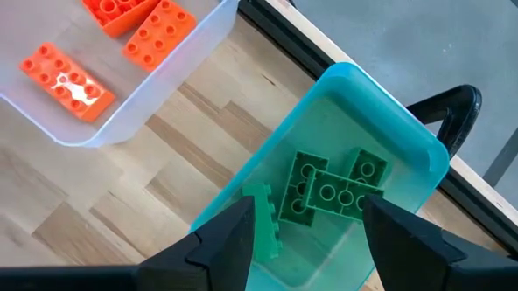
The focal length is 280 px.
**Question:** Approaching the green block @ [267, 245] to sweep it over to the orange-red block @ [51, 69]: come at it from the left or right, in camera terms?
**Answer:** right

**Question:** Should the operator aim the camera further right or left to frame the orange-red block @ [51, 69] in the middle?
**Answer:** left

